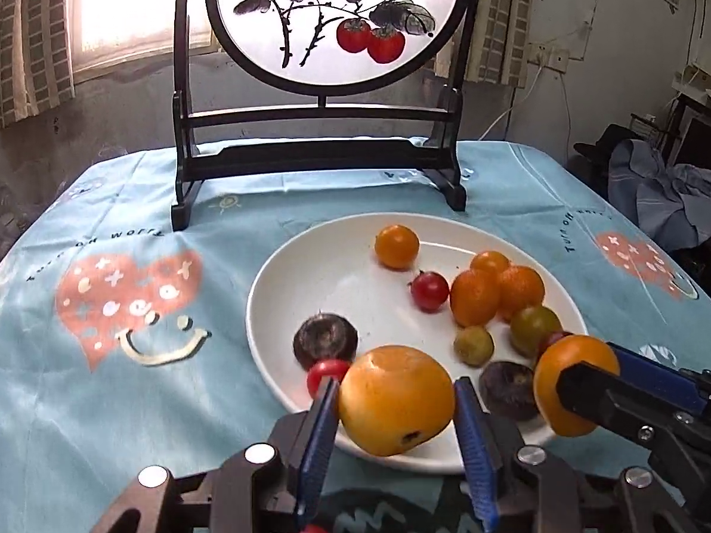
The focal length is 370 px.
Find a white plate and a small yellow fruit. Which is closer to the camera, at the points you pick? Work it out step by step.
White plate: at (326, 270), depth ≈ 31.2 cm
Small yellow fruit: at (395, 399), depth ≈ 10.5 cm
Depths: 10.5 < 31.2
Closer: small yellow fruit
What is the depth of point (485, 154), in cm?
62.7
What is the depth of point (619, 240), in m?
0.430
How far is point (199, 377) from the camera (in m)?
0.222
